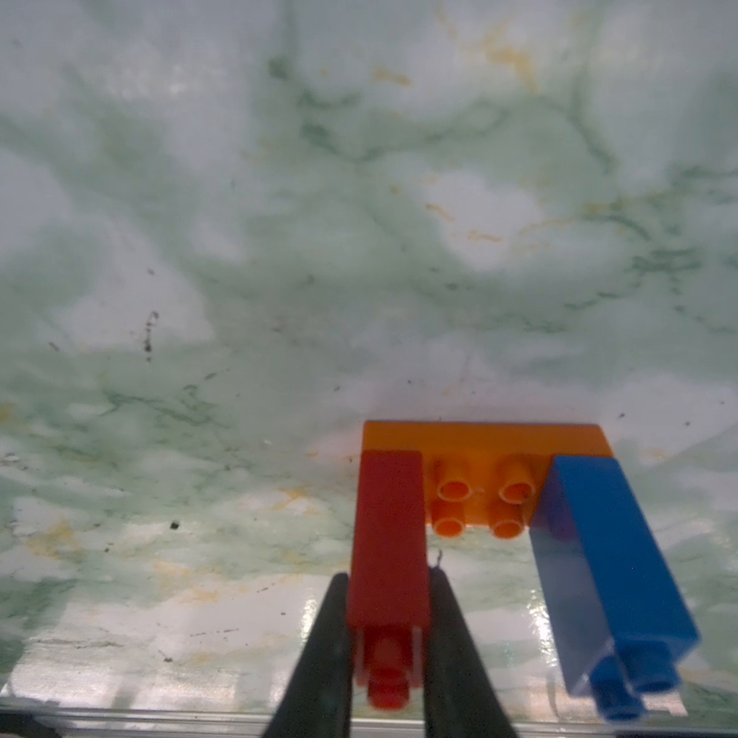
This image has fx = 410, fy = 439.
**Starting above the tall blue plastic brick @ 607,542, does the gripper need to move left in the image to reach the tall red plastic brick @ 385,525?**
Yes.

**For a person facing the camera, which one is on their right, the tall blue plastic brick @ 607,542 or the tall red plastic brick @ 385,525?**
The tall red plastic brick.

